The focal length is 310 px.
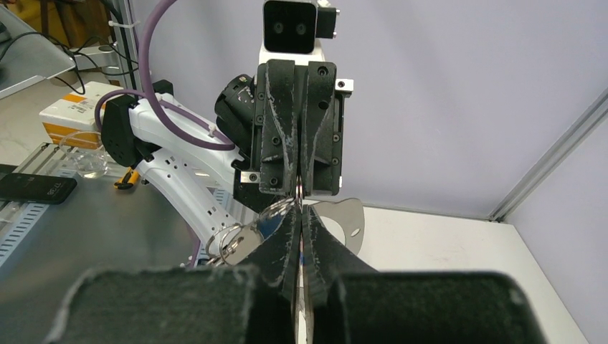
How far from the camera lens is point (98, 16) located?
254.4 centimetres

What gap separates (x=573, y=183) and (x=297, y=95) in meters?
0.84

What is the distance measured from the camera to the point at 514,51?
0.62 m

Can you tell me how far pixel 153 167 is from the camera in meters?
0.46

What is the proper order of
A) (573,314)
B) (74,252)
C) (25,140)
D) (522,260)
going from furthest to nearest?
1. (25,140)
2. (522,260)
3. (573,314)
4. (74,252)

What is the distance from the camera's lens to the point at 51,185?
698 mm

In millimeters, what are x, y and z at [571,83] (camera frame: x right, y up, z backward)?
(582, 198, -667)

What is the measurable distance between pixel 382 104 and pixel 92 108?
1.07 meters

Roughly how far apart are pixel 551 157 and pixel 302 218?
3.016 ft

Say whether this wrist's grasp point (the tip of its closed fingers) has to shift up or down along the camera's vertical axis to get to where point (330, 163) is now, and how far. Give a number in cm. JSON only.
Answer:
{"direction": "up", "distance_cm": 2.7}

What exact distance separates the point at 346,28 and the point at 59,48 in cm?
46.1

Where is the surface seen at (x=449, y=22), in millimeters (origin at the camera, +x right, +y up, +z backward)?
(275, 289, -583)

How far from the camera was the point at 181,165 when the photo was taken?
481 millimetres

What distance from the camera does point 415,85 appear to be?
2.193 ft

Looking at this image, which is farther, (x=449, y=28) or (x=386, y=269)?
(x=386, y=269)

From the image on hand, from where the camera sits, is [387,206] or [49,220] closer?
[49,220]

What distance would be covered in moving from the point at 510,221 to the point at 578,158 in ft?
0.86

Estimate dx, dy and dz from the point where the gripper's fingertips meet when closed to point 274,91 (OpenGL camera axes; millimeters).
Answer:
(-20, 78, -75)

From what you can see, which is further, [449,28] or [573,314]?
[573,314]

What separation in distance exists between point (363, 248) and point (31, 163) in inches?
32.94

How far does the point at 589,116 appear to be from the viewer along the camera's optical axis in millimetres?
706

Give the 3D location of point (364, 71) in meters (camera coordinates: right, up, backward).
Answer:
(0.126, 0.216, -0.647)

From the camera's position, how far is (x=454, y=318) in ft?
0.10

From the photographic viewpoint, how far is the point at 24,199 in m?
0.67

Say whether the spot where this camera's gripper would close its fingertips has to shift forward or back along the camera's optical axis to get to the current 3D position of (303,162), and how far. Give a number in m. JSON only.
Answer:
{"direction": "forward", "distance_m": 0.025}

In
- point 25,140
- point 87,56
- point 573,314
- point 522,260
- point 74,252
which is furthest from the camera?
point 25,140

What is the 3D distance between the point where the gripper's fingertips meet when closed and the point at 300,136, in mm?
65
